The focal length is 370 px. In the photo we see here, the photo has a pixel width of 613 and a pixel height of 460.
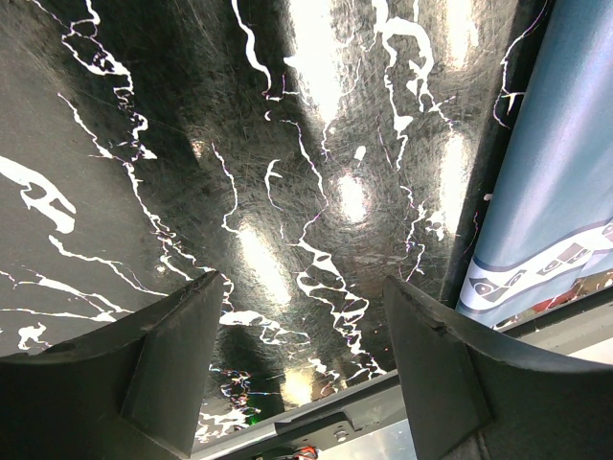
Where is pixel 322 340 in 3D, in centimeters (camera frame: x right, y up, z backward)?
(1.0, -7.8, -27.0)

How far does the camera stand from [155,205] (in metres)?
0.15

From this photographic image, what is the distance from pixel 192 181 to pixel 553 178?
6.58 inches

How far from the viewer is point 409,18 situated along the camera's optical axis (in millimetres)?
125

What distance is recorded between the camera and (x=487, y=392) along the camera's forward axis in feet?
0.22

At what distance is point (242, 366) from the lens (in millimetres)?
265

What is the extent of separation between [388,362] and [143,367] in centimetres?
29.2

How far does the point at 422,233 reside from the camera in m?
0.21

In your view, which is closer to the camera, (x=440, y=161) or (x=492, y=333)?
(x=492, y=333)

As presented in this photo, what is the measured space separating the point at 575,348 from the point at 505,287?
1.027ft

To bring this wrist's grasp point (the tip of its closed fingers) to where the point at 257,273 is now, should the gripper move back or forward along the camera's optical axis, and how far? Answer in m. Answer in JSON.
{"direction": "forward", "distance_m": 0.048}

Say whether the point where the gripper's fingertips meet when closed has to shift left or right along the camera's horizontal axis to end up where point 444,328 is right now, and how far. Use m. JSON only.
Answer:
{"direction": "right", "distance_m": 0.035}

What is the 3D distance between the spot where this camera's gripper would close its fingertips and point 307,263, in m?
0.05

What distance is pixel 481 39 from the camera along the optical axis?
137 millimetres

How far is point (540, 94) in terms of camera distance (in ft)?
0.49

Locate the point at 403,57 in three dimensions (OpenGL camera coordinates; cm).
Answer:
(3.5, 6.4, -13.4)

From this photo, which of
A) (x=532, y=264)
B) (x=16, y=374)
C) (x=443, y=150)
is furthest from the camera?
(x=532, y=264)

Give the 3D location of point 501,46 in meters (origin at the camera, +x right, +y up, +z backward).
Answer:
(0.074, 0.072, -0.142)

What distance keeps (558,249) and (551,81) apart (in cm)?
13.0

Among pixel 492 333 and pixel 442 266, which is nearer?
pixel 492 333

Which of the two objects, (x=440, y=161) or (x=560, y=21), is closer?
(x=560, y=21)

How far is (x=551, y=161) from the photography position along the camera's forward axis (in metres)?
0.17

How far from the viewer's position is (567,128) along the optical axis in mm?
157

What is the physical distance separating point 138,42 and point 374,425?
0.47 metres

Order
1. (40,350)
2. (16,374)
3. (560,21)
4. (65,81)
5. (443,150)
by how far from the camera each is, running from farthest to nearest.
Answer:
1. (40,350)
2. (443,150)
3. (560,21)
4. (65,81)
5. (16,374)

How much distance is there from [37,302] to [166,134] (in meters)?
0.11

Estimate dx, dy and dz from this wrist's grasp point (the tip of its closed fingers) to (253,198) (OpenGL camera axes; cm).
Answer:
(-2.2, 3.4, -1.2)
